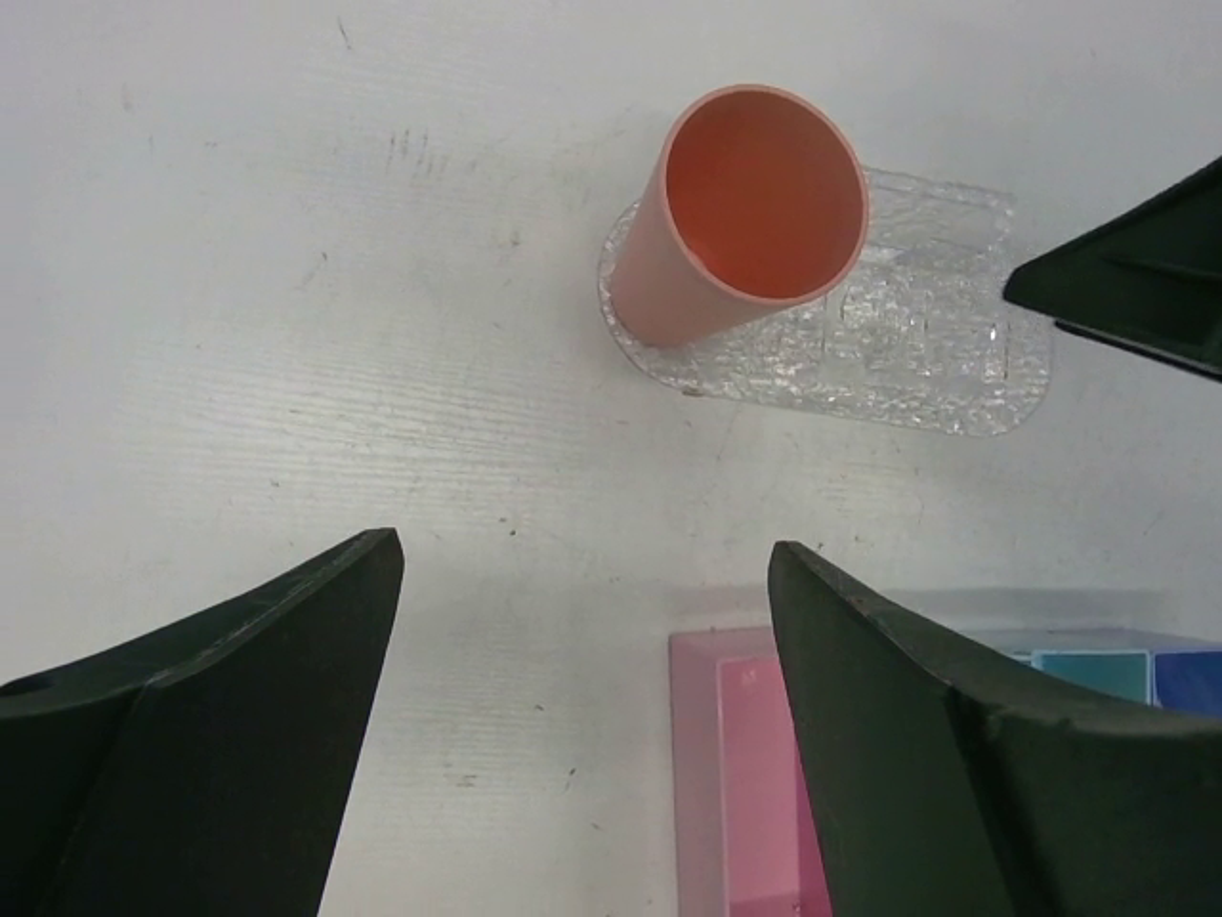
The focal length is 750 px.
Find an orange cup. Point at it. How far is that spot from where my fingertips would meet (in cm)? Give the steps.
Where the fingertips would meet: pixel (581, 553), depth ≈ 14.9 cm
Orange cup: pixel (749, 228), depth ≈ 36.5 cm
Ahead = object depth - fingertip depth = 36.5 - 14.9 = 21.6 cm
Right of the fingertips ≈ 7.4 cm
Down from the fingertips ≈ -13.3 cm
Distance = √(ahead² + right² + down²) = √(21.6² + 7.4² + (-13.3)²) = 26.4 cm
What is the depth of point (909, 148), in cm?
45.7
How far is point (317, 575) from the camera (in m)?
0.115
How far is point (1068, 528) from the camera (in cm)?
46.9
